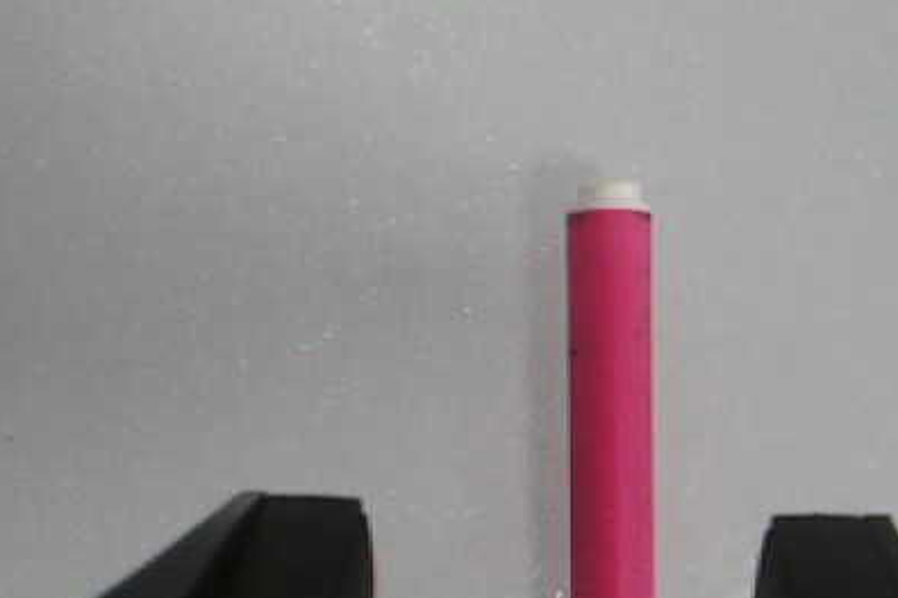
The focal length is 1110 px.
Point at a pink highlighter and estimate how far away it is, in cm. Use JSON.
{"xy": [610, 228], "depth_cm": 19.4}
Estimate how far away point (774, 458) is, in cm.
21.3
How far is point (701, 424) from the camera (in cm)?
21.2
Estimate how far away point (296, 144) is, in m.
0.204
